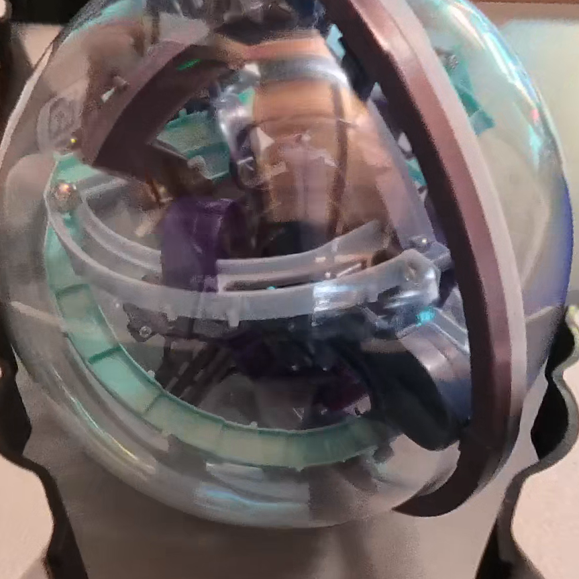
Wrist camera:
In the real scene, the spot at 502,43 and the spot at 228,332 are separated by 0.08 metres, point to point.
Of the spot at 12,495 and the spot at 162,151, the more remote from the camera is the spot at 162,151.
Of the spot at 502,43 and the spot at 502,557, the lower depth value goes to the spot at 502,557.
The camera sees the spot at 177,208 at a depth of 0.10 metres.
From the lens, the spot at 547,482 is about 0.08 metres away.
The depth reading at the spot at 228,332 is 0.10 metres.
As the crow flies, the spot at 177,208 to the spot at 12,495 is 0.05 metres.
